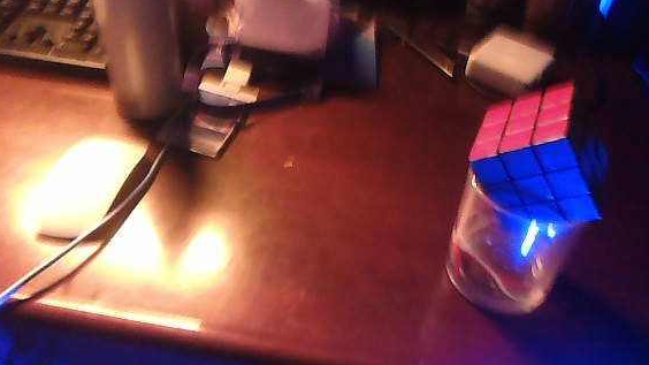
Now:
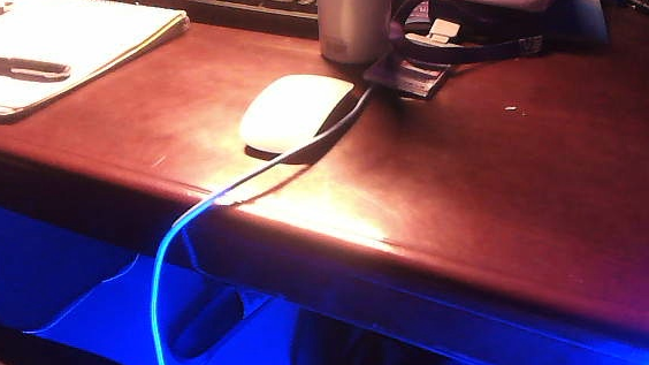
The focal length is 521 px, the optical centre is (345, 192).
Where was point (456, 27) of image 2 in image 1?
[247, 73]
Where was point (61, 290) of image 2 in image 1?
out of view
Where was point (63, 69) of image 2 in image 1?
out of view
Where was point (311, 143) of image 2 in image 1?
[102, 223]
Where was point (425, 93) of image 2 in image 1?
[214, 154]
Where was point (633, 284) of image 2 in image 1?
[357, 330]
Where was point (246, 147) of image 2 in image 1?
[38, 233]
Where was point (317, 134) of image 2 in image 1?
[107, 212]
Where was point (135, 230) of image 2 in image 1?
out of view
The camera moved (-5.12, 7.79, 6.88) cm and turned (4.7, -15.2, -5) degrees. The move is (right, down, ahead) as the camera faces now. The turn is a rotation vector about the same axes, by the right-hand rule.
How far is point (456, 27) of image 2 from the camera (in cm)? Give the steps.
Same point in image 1: (247, 73)
Lens distortion: small
With the camera's turn undone = (247, 73) rotated by (-4.7, 15.2, 5) degrees = (395, 117)
Shift in y = 117 - 27 = 90 px
Pixels from centre = 117 - 192 = -75 px
Depth = (focal length * move down - pixels from centre * move ahead) / shift = (521 * 7.79 - (-75) * 6.88) / 90 = (4058.59 - (-516)) / 90 = 4574.59 / 90 = 50.8 cm
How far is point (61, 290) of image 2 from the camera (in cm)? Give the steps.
Same point in image 1: out of view, so can't triangulate
Depth by eye ~ 117.7 cm
